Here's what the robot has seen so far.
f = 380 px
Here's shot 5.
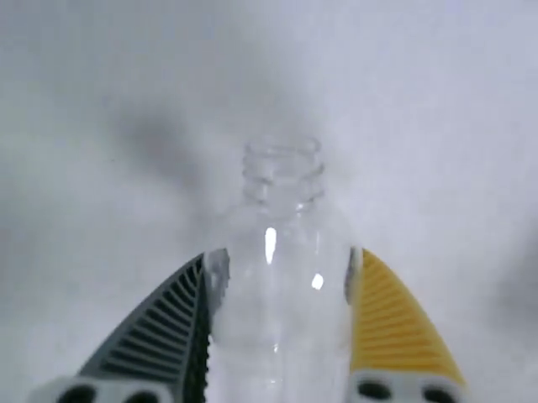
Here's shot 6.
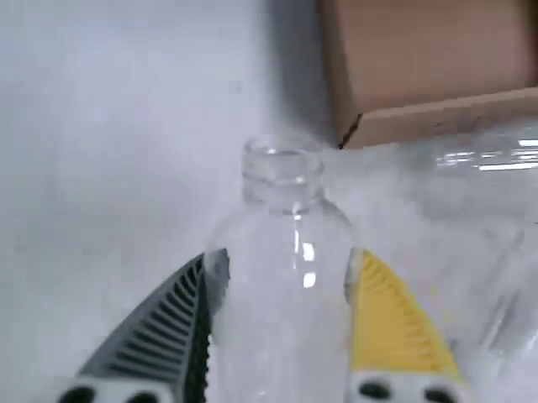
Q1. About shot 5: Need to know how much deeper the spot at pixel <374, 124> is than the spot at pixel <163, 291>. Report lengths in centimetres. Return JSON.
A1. {"result_cm": 4}

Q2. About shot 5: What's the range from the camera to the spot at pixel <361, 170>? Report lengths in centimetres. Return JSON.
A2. {"result_cm": 15}

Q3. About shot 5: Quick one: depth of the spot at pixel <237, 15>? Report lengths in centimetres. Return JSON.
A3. {"result_cm": 13}

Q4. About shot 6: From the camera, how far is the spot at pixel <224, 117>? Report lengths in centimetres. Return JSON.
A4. {"result_cm": 23}

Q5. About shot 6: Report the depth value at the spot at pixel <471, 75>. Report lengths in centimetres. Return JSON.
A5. {"result_cm": 23}

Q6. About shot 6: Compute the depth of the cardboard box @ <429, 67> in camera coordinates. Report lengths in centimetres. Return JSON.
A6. {"result_cm": 23}

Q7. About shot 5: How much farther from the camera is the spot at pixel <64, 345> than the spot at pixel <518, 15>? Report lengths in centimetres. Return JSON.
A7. {"result_cm": 2}

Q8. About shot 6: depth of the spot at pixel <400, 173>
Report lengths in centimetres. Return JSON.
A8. {"result_cm": 23}

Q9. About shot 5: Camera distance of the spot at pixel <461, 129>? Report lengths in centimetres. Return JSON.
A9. {"result_cm": 14}

